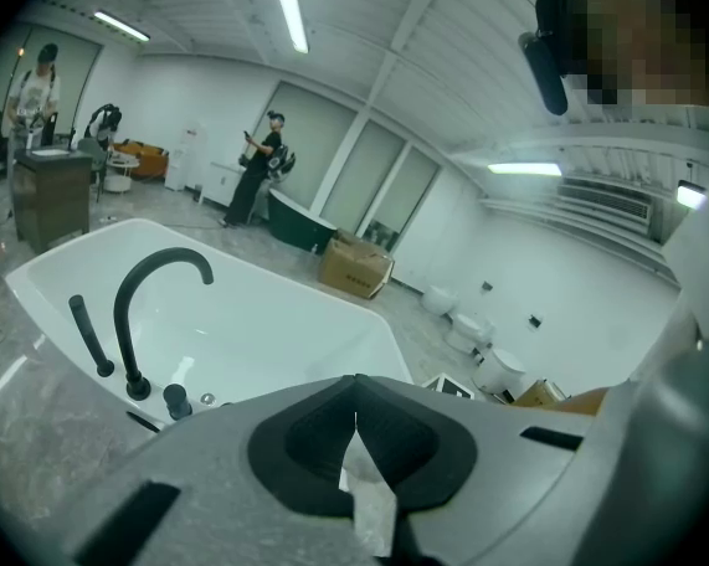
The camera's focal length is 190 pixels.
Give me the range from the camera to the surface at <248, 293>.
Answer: It's 0.81 m away.
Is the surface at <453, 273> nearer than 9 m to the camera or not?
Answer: yes
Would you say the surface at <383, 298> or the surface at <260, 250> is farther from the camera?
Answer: Looks like the surface at <383, 298>.
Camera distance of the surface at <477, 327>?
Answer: It's about 2.45 m away.
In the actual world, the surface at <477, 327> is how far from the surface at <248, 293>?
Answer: Best guess: 2.89 m.
